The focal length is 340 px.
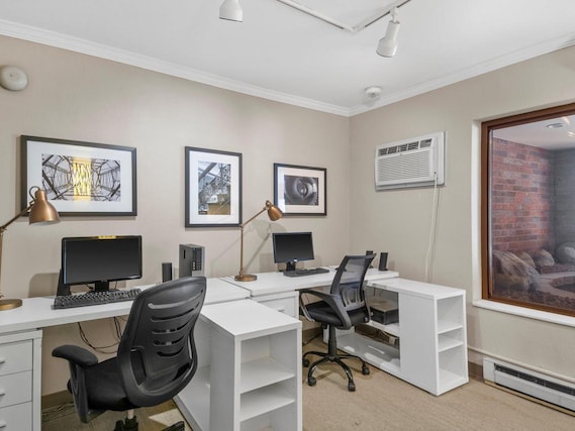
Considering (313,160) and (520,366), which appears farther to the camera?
(313,160)

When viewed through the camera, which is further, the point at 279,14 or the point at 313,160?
the point at 313,160

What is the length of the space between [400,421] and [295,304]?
1072mm

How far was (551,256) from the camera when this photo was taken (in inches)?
106

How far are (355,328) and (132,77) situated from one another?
11.2 ft

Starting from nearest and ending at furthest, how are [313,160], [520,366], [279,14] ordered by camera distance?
[279,14], [520,366], [313,160]

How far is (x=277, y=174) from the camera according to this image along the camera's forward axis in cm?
355

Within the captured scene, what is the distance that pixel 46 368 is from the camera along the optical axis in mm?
2386

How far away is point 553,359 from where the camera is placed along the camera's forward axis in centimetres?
252

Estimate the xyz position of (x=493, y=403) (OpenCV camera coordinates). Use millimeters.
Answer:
(1514, 1381, 2482)

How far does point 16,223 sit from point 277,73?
7.80ft

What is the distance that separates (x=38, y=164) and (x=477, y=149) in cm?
353

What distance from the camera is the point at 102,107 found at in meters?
2.60

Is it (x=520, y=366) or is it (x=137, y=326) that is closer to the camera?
(x=137, y=326)

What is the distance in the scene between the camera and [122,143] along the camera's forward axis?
268 cm

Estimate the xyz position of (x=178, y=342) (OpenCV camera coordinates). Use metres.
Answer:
(-0.56, 0.65, 1.70)

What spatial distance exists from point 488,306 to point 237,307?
2143 millimetres

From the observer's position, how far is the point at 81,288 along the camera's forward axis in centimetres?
250

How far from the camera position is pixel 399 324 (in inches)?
115

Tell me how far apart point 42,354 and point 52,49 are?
2200mm

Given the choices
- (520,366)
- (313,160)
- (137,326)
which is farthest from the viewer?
(313,160)

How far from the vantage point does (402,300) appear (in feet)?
9.45

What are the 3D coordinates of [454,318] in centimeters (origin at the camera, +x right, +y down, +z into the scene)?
(143, 89, 290)
